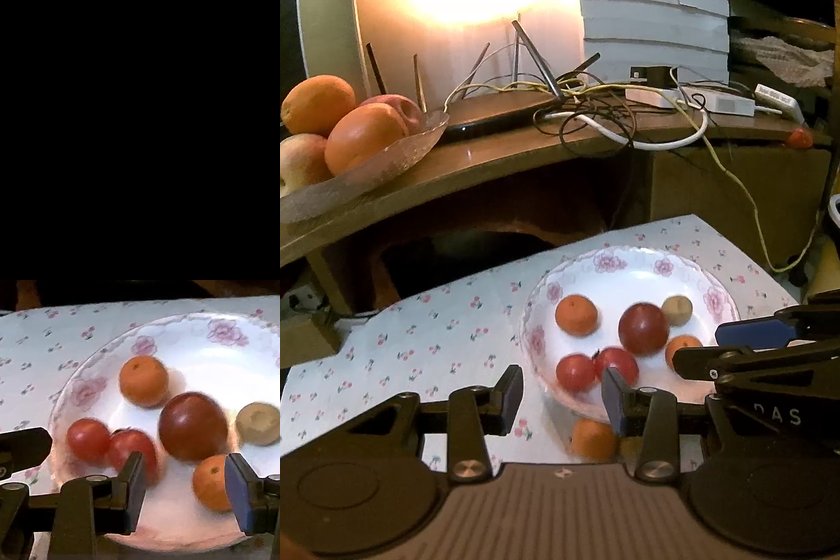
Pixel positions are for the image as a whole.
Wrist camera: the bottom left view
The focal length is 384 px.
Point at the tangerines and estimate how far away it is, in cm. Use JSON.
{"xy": [143, 380], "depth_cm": 25.6}
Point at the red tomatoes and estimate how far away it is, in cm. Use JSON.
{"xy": [88, 439], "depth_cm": 22.5}
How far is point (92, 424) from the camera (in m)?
0.23
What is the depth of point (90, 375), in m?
0.27
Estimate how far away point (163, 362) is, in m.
0.29
